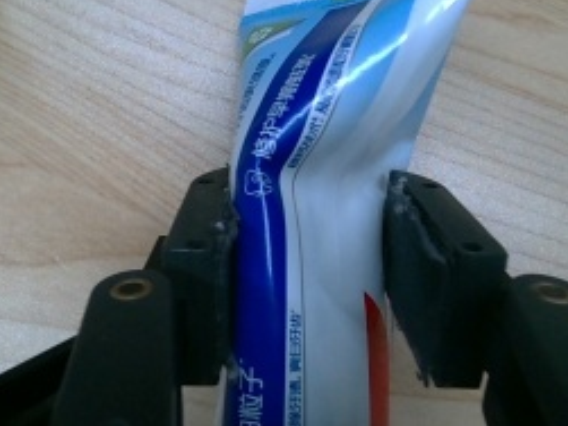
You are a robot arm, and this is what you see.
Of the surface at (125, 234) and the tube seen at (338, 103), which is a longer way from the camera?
The surface at (125, 234).
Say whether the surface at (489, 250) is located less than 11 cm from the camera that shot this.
Yes.
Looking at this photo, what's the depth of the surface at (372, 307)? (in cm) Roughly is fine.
9 cm.
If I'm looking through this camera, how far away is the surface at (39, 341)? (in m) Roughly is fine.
0.11 m.
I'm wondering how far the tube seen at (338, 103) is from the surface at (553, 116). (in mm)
81 mm.
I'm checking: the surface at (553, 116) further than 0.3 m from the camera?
No.
